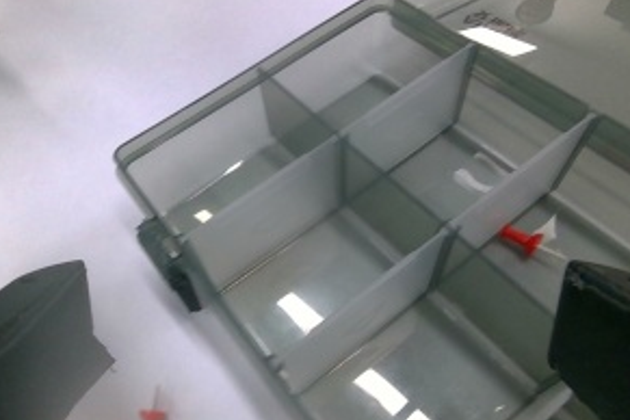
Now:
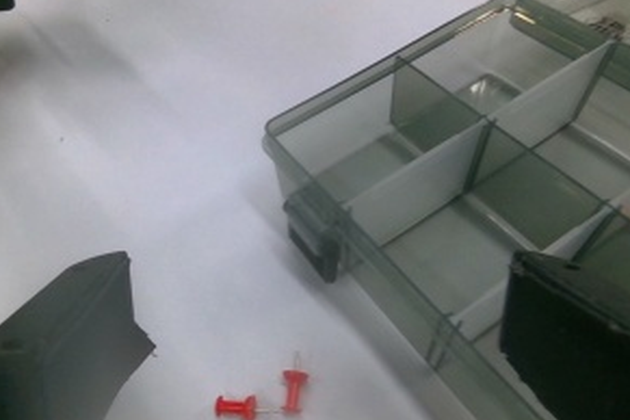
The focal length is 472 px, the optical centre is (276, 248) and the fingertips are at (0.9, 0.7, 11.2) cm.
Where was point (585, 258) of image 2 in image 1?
[445, 276]
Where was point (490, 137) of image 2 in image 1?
[346, 152]
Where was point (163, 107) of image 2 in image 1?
[49, 126]
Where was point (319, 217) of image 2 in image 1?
[162, 250]
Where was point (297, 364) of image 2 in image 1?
[157, 401]
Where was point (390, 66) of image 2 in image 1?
[254, 79]
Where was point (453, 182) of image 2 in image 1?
[323, 198]
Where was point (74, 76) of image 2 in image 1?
out of view
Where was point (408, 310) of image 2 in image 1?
[246, 347]
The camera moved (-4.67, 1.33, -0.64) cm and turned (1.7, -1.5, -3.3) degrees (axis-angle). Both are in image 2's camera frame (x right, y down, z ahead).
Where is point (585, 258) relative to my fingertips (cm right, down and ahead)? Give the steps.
Same point in image 1: (445, 276)
Lens distortion: small
Without the rotation = (445, 276) rotated by (-1.7, 1.5, 3.3) degrees = (457, 301)
Disparity in x = 457 − 585 = -128 px
Pixels from centre = 457 − 276 = 181 px
Depth = (focal length × move right − pixels from centre × move ahead) ÷ disparity = (472 × (-4.67) − 181 × (-0.64)) ÷ (-128) = (-2204.24 − (-115.84)) ÷ (-128) = -2088.4 ÷ (-128) = 16.3 cm
Right of the camera = (x − centre x) × depth ÷ focal length = (585 − 276) × 16.3 ÷ 472 = 10.7 cm
Down from the camera = (y − centre y) × depth ÷ focal length = (258 − 248) × 16.3 ÷ 472 = 0.3 cm
From the fingertips = (right, down, depth) − fingertips = (10.7, 0.3, 16.3) − (0.9, 0.7, 11.2) = (9.8, -0.4, 5.1) cm
Would the fingertips close on that exact spot? no
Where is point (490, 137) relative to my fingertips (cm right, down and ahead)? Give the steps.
Same point in image 1: (346, 152)
Lens distortion: small
Without the rotation = (346, 152) rotated by (-1.7, 1.5, 3.3) degrees = (363, 171)
Disparity in x = 363 − 490 = -127 px
Pixels from centre = 363 − 276 = 87 px
Depth = (focal length × move right − pixels from centre × move ahead) ÷ disparity = (472 × (-4.67) − 87 × (-0.64)) ÷ (-127) = (-2204.24 − (-55.68)) ÷ (-127) = -2148.56 ÷ (-127) = 16.9 cm
Right of the camera = (x − centre x) × depth ÷ focal length = (490 − 276) × 16.9 ÷ 472 = 7.7 cm
Down from the camera = (y − centre y) × depth ÷ focal length = (137 − 248) × 16.9 ÷ 472 = -4.0 cm
From the fingertips = (right, down, depth) − fingertips = (7.7, -4.0, 16.9) − (0.9, 0.7, 11.2) = (6.8, -4.7, 5.7) cm
Would the fingertips close on that exact spot? no
